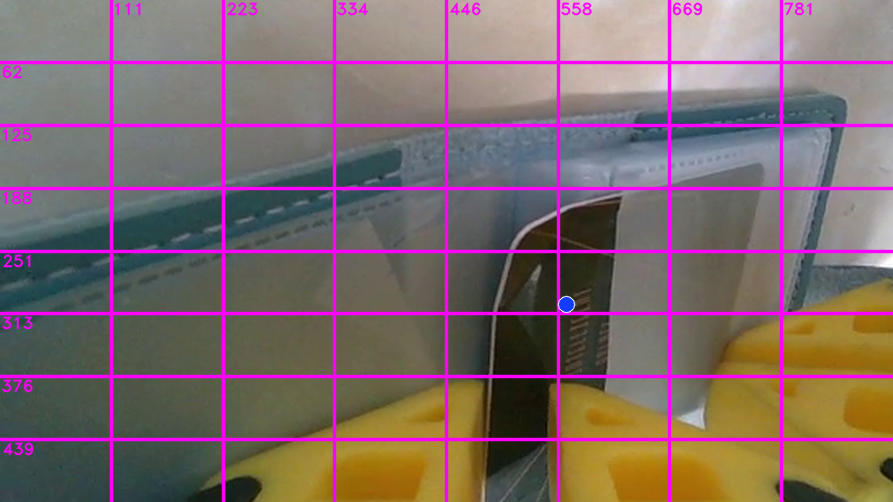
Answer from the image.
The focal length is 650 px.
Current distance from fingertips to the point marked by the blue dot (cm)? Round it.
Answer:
2 cm
